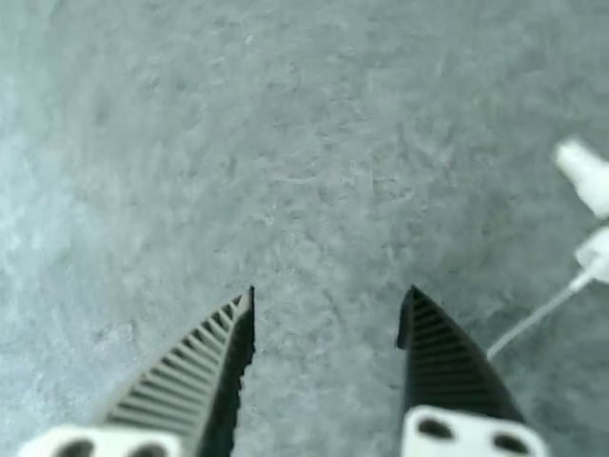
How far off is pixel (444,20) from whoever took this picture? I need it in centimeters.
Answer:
23.9
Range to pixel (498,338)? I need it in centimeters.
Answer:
20.4
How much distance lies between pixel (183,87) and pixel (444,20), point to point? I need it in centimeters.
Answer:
15.7
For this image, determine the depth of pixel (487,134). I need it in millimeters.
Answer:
221
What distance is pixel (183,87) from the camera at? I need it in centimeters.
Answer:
26.5
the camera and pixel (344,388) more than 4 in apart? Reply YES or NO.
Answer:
YES
